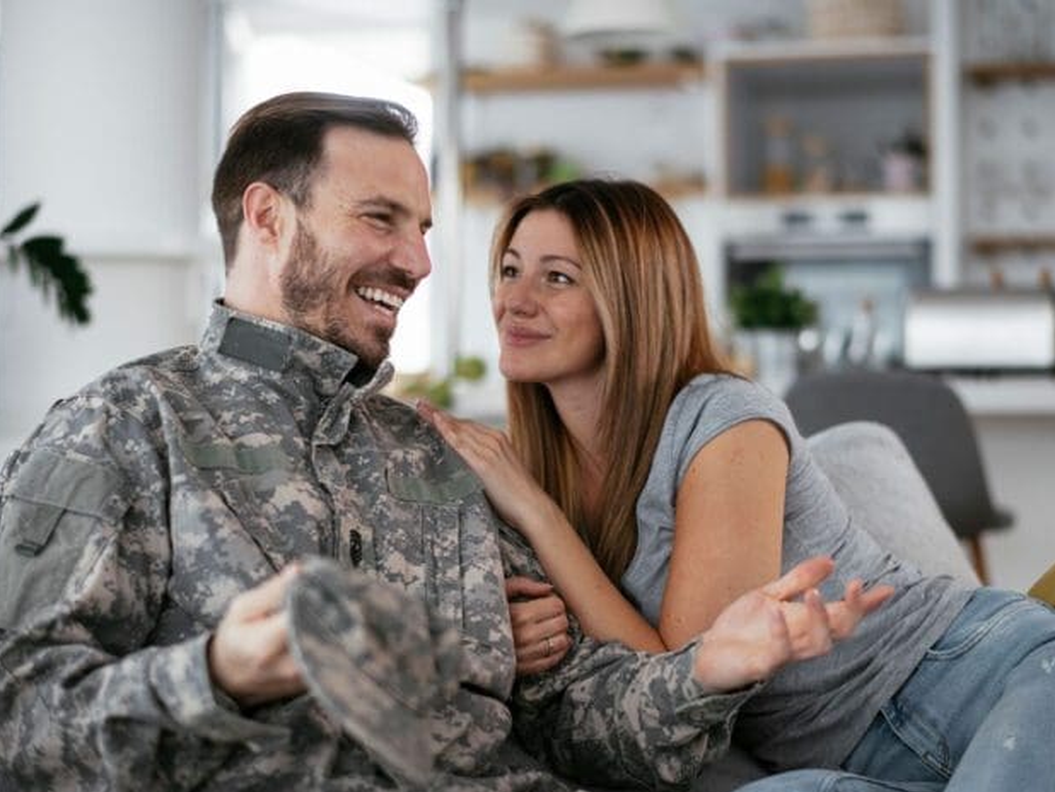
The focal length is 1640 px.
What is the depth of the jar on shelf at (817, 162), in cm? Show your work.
Endpoints: (817, 133), (819, 193)
Actual size ≈ 29.5 cm
Size in pixels = √((819 - 817)² + (193 - 133)²) = 60 px
Depth = focal length × actual size / size in pixels = 1640 × 29.5 / 60 = 806.3 cm
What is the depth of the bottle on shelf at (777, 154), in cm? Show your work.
Endpoints: (779, 115), (779, 194)
Actual size ≈ 38.9 cm
Size in pixels = 194 - 115 = 79 px
Depth = focal length × actual size / size in pixels = 1640 × 38.9 / 79 = 807.5 cm
